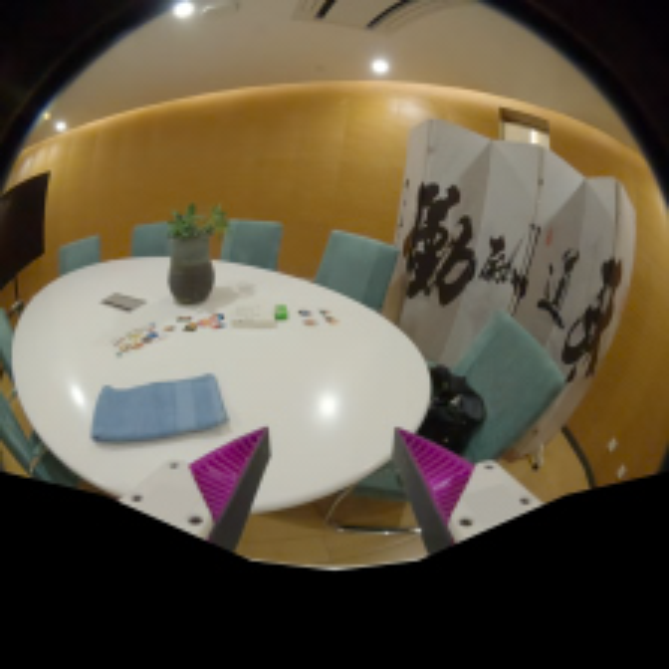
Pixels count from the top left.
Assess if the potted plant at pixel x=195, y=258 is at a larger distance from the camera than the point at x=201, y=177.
no
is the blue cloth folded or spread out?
folded
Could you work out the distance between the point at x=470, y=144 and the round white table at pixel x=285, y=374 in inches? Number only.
65.0
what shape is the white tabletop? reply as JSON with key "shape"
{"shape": "oval"}
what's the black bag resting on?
The black bag is on a teal chair beside the table.
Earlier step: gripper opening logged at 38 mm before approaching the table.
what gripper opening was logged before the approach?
The logged gripper opening was 38 mm.
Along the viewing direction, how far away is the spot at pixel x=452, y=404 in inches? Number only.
30.3
